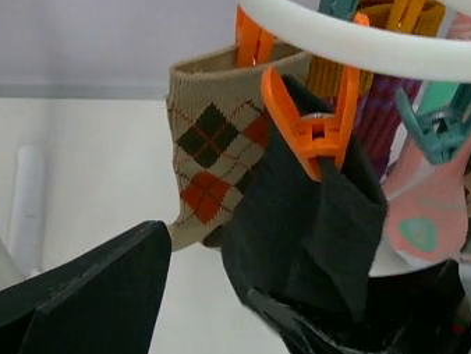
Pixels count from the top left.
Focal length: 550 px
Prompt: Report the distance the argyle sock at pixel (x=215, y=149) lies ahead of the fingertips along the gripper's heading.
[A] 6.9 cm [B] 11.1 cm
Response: [B]

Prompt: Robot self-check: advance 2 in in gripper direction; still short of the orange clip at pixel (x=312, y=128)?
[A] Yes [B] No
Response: [A]

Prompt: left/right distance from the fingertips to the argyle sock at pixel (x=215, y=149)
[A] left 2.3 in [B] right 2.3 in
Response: [A]

